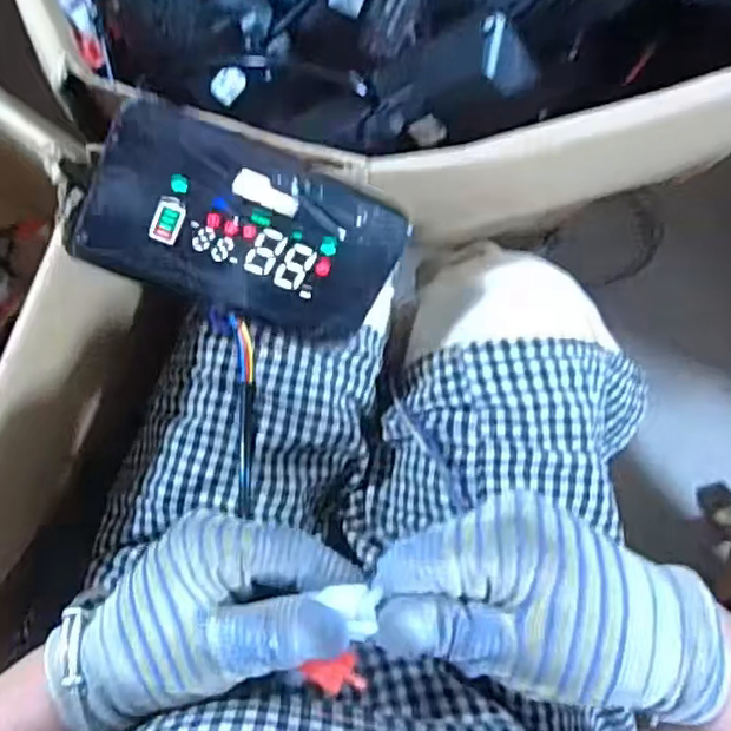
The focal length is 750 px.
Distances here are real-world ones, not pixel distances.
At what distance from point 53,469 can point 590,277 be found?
2.180 ft

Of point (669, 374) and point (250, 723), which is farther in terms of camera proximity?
point (669, 374)

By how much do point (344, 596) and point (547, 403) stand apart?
19.4 cm

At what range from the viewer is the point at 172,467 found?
0.44 meters

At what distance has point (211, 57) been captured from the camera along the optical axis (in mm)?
479

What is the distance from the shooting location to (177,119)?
0.36 m

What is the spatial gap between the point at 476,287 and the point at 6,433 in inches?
11.22

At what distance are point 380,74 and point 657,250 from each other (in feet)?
1.80

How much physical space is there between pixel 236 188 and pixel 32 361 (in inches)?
5.74

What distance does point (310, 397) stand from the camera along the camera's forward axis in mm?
444

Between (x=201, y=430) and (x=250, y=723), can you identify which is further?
(x=201, y=430)

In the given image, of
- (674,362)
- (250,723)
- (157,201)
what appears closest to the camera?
(250,723)

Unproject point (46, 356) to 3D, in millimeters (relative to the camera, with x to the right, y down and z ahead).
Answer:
(-179, -5, 399)

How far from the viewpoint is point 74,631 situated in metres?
0.30

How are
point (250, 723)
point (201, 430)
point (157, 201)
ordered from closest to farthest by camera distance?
point (250, 723)
point (157, 201)
point (201, 430)

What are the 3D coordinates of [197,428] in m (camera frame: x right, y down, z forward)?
(-0.102, 0.038, 0.441)

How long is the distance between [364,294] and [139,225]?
4.97 inches

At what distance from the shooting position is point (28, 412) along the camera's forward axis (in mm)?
407

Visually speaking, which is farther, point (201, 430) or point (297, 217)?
point (201, 430)

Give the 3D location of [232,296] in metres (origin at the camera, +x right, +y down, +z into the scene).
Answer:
(-0.074, -0.037, 0.405)

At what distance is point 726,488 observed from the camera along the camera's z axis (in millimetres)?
947

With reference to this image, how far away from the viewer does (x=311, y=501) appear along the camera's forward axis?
0.46m

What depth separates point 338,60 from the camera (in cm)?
48.6
